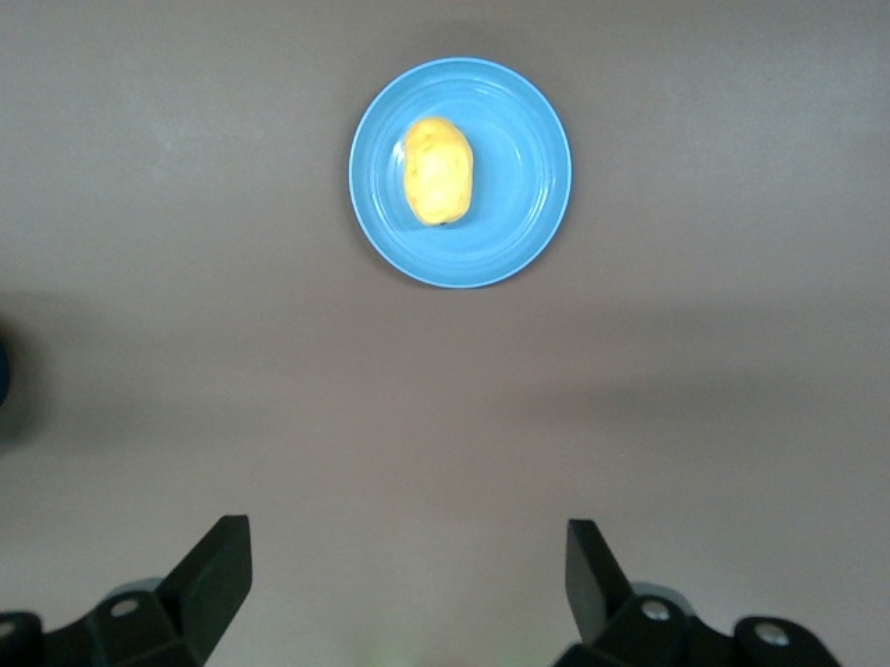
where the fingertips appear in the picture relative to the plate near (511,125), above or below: below
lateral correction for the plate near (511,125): right
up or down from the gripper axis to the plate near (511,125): up
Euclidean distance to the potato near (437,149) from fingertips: 360 millimetres
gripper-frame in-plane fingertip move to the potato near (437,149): 4 millimetres to the right, 182 millimetres up
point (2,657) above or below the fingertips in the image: below
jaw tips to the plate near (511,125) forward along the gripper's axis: 350 millimetres
